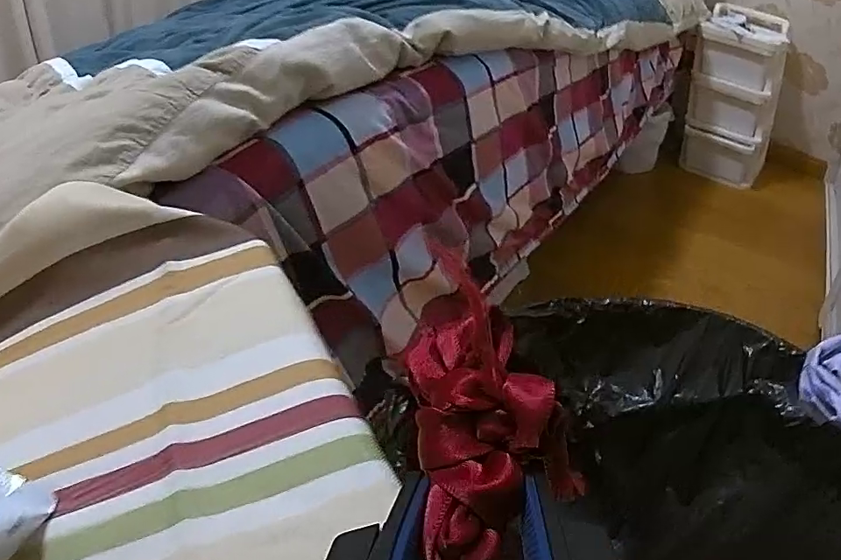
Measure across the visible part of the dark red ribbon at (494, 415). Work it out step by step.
Real span ≈ 3.2 cm
Edge pixels: (416, 425), (558, 408)
Span in pixels = √((558 − 416)² + (425 − 408)²) = 143 px
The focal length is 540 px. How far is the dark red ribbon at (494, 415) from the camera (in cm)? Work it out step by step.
Depth = focal length × real span / span in pixels = 540 × 3.2 / 143 = 12.1 cm
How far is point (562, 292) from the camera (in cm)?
120.3
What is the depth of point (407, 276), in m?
0.600
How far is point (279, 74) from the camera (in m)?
0.383
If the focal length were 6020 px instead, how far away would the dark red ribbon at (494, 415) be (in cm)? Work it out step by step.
Depth = focal length × real span / span in pixels = 6020 × 3.2 / 143 = 134.7 cm
